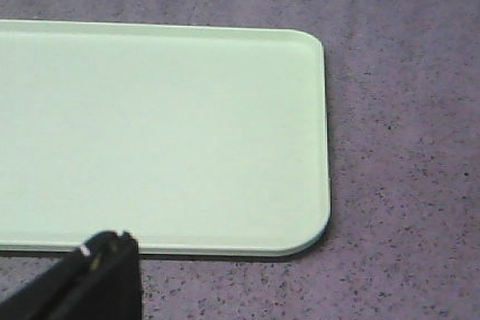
Q: What's the approach distance from the fingertips to the tray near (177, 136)? (Unit: centimetres)
A: 28.4cm
Q: Is it a move to the right to line the TCP up with the tray?
A: no
